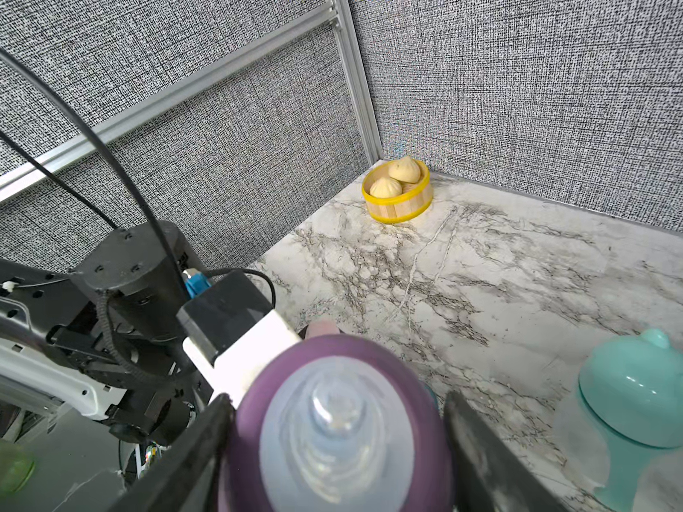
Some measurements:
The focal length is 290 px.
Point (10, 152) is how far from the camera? Close to 0.481 meters.
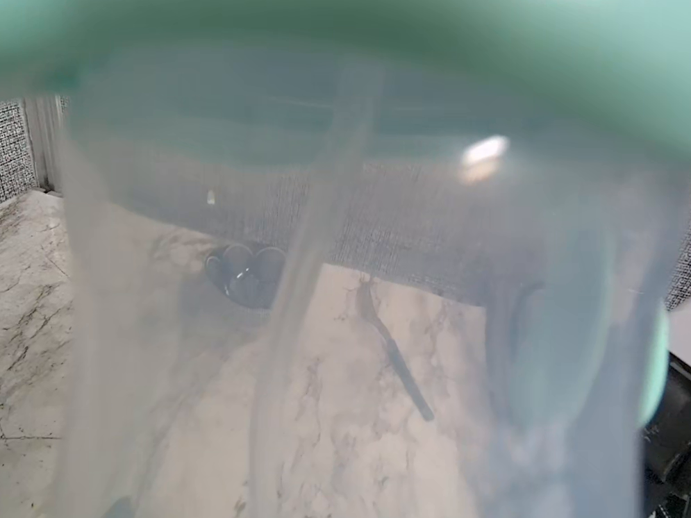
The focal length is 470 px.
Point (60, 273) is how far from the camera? Close to 0.504 meters.
